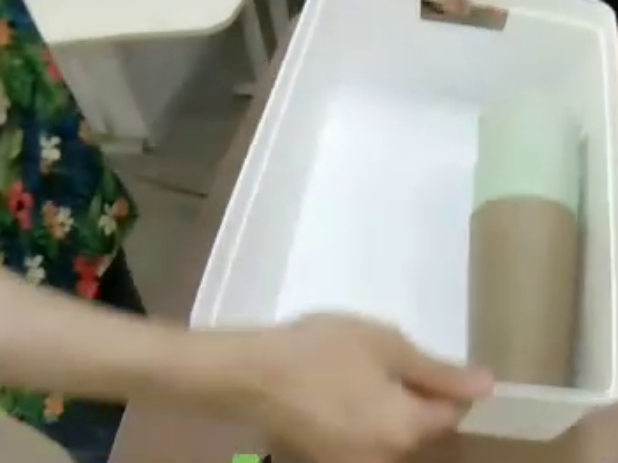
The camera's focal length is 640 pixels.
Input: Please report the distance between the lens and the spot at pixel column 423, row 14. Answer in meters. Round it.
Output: about 0.50 meters
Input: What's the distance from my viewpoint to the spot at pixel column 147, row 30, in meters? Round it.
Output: about 1.12 meters
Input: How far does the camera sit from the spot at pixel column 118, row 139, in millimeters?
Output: about 2419 millimeters
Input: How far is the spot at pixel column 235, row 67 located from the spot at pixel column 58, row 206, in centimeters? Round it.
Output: about 202 centimeters
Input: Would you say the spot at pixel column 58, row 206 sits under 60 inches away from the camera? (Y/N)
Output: Y
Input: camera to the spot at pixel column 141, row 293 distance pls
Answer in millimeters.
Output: about 1923 millimeters
